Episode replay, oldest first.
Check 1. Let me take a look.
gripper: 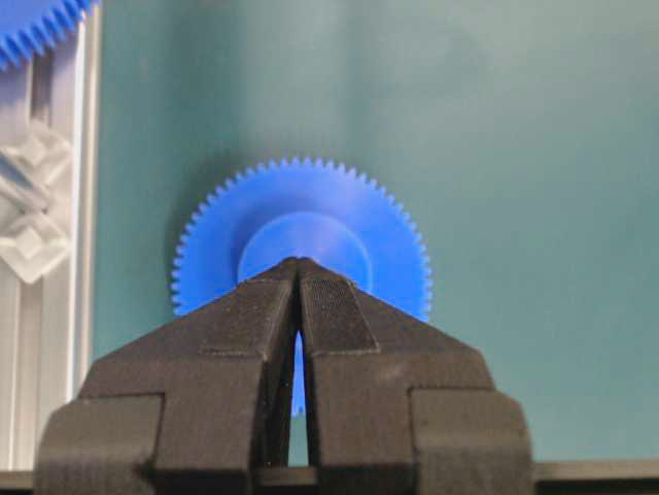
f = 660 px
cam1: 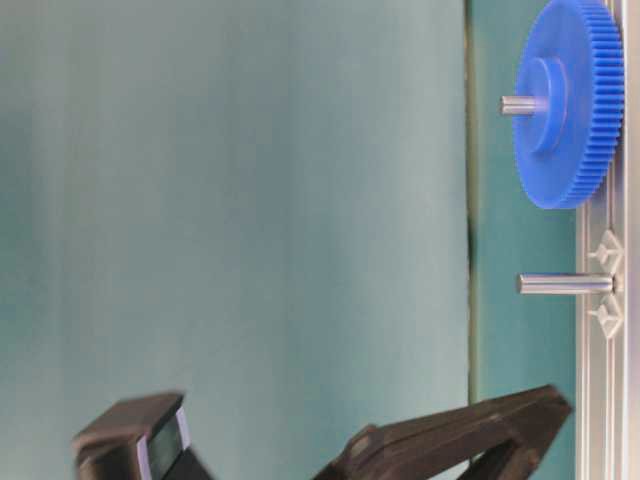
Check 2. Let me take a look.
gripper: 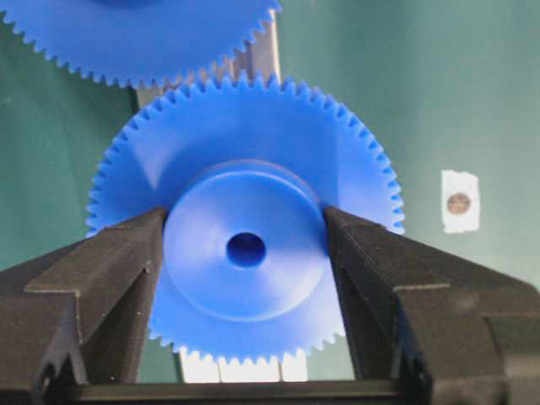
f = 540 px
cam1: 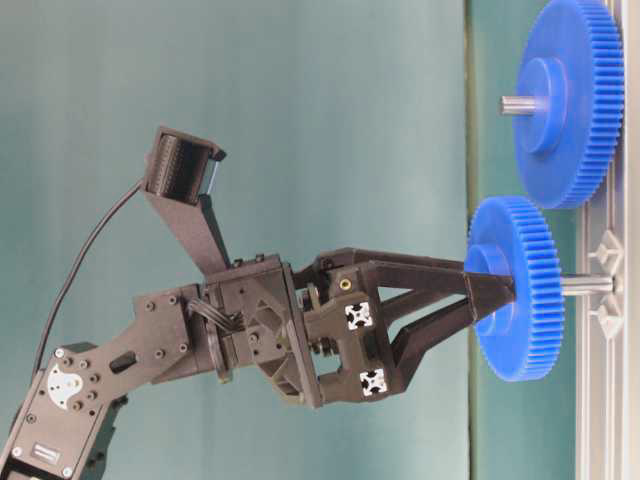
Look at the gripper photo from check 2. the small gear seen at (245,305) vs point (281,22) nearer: the small gear seen at (245,305)
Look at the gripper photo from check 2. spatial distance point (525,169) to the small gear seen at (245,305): 17 cm
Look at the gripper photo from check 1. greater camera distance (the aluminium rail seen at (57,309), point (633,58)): point (633,58)
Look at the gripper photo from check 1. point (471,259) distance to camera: 28 cm
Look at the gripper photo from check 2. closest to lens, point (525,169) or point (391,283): point (391,283)
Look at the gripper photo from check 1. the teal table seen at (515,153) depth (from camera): 30 cm
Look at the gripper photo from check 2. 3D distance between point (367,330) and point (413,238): 17 cm
